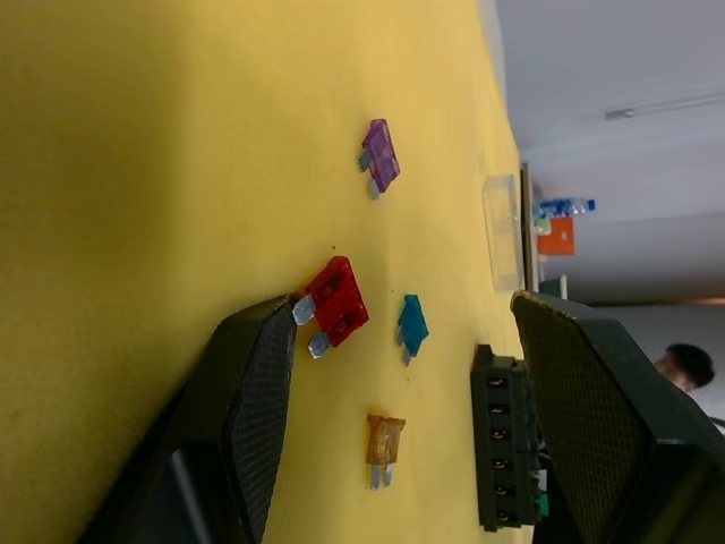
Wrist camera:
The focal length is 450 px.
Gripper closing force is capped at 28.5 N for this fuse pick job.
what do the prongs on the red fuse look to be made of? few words Shiny metal
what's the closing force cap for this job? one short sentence The closing force is capped at 28.5 N.
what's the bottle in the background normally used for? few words Holding drinking water
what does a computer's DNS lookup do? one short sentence It translates a domain name into an IP address.
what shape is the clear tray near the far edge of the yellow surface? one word Rectangular
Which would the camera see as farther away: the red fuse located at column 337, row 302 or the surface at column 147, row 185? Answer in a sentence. Of the red fuse located at column 337, row 302 and the surface at column 147, row 185, the more distant from the viewpoint is the red fuse located at column 337, row 302.
